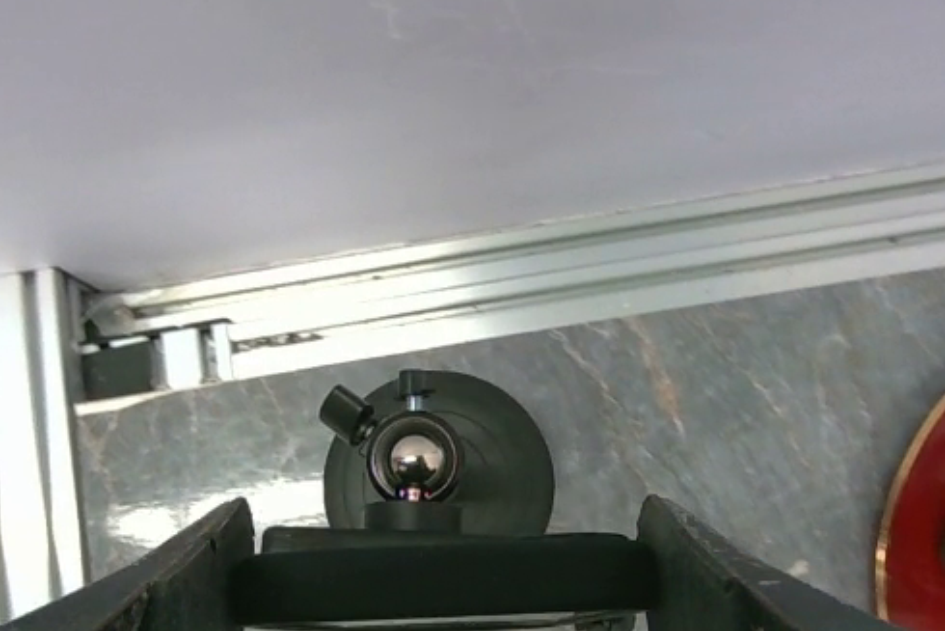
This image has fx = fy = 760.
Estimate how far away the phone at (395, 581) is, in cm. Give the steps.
Real size ~ 7.4 cm
Endpoints: (242, 577), (654, 588)
Apparent size = sqrt((654 - 242)**2 + (588 - 577)**2) = 412 px
Distance from the camera = focal length * real size / apparent size = 760 * 7.4 / 412 = 13.7 cm
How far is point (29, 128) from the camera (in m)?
0.293
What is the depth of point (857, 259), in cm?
42.4
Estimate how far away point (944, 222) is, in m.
0.433
